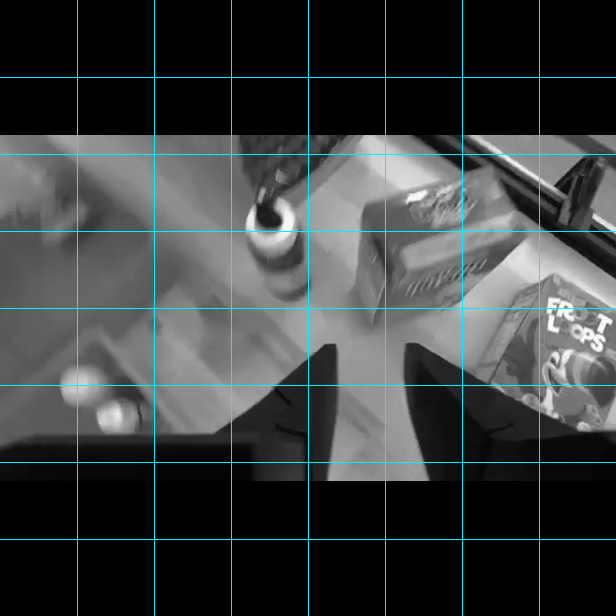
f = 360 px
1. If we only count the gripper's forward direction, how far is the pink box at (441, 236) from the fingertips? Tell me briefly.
About 7.1 cm along the axis.
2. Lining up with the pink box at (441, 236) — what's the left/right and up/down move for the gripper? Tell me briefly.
Move 3.5 cm right and 2.5 cm up to align with the pink box at (441, 236).
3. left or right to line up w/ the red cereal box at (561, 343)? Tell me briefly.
I'd say right.
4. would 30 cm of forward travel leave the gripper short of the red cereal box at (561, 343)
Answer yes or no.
No
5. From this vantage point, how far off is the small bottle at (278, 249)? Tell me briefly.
Roughly 20.4 cm from the viewpoint.
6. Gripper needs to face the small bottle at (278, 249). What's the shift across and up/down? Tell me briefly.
Shift 4.8 cm left and 1.2 cm up.
